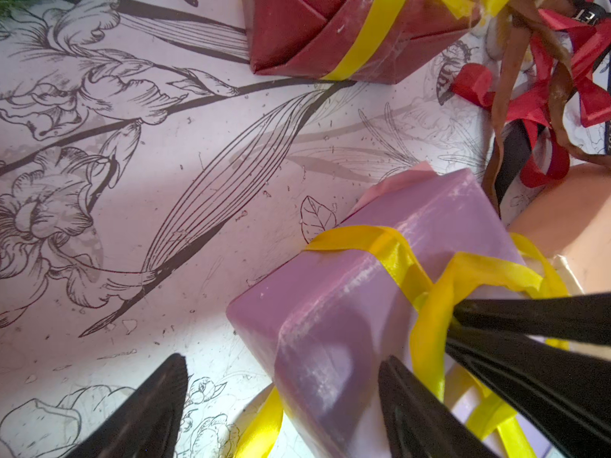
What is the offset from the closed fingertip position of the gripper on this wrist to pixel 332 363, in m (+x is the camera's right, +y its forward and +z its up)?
(0.017, 0.001, 0.002)

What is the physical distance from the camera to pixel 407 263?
4.49 inches

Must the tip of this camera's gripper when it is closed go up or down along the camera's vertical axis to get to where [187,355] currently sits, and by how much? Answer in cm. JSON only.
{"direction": "down", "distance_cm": 2.1}

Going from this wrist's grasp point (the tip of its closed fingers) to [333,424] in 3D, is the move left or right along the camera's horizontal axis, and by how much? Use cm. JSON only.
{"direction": "right", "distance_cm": 1.8}

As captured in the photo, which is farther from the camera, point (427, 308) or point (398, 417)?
point (427, 308)

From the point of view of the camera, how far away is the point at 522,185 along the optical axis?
0.918 ft

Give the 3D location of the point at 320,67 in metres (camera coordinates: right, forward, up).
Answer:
(0.009, 0.176, 0.104)

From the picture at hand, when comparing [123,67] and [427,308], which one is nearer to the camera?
[427,308]

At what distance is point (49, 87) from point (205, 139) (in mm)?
89

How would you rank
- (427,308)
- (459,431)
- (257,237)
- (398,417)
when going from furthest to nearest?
1. (257,237)
2. (427,308)
3. (398,417)
4. (459,431)

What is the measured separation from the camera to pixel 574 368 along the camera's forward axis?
7.8 cm

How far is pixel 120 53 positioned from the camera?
151 mm

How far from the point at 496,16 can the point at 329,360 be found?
0.37 m

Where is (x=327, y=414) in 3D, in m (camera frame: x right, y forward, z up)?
(0.007, 0.094, -0.063)

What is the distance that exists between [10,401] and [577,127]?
0.54 m

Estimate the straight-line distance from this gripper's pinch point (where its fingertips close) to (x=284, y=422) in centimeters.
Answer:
9.4

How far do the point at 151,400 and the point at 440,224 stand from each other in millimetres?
131

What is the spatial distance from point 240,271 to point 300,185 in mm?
72

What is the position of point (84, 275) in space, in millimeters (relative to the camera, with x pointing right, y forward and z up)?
(-122, 132, -24)

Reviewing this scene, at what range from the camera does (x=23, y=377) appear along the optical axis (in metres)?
0.12

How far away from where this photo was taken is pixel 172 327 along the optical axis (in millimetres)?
145

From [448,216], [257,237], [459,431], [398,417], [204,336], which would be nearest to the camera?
[459,431]

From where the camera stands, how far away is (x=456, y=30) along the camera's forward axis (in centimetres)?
16.8

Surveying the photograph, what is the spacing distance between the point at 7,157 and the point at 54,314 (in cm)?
8.4

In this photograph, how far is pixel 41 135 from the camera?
13.1cm

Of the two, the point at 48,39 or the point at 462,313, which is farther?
the point at 48,39

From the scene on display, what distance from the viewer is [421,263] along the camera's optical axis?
12.0cm
